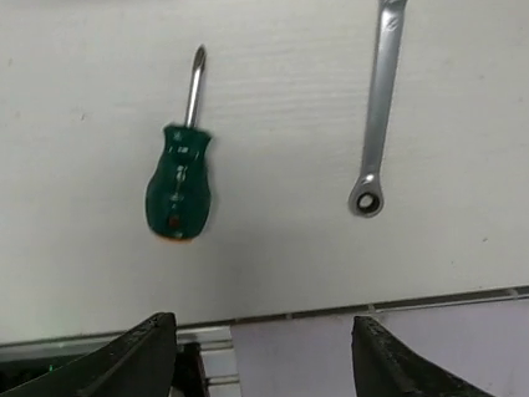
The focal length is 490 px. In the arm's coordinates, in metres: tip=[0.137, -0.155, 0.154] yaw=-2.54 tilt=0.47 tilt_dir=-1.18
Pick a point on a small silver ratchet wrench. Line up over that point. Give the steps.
Small silver ratchet wrench: pixel (365, 191)
Where the gripper would land: (245, 196)
Gap right in the image: about 0.068 m
Gap up in the image: about 0.003 m
Image right, in the arm's axes = (cos(yaw), sin(yaw)) = (cos(-2.54), sin(-2.54)) = (-0.824, -0.566)
Image up, in the arm's axes = (-sin(yaw), cos(yaw)) = (0.566, -0.824)
Move = gap right * image right + gap up * image up = 0.068 * (-0.824, -0.566) + 0.003 * (0.566, -0.824) = (-0.054, -0.041) m
Target = tip + move = (0.137, -0.155) + (-0.054, -0.041) = (0.083, -0.196) m
Distance to move = sqrt((-0.054)^2 + (-0.041)^2) = 0.068 m
Lined up before the move (within 0.02 m)? 0.068 >= 0.02, so no
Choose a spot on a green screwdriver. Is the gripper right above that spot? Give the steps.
Green screwdriver: pixel (179, 194)
Where the gripper would land: (245, 196)
Gap right in the image: about -0.035 m
Gap up in the image: about 0.009 m
Image right, in the arm's axes = (cos(yaw), sin(yaw)) = (cos(-2.54), sin(-2.54)) = (-0.824, -0.566)
Image up, in the arm's axes = (-sin(yaw), cos(yaw)) = (0.566, -0.824)
Move = gap right * image right + gap up * image up = -0.035 * (-0.824, -0.566) + 0.009 * (0.566, -0.824) = (0.034, 0.012) m
Target = tip + move = (0.137, -0.155) + (0.034, 0.012) = (0.171, -0.143) m
Distance to move = sqrt(0.034^2 + 0.012^2) = 0.036 m
Lined up (within 0.02 m)? 0.036 >= 0.02, so no
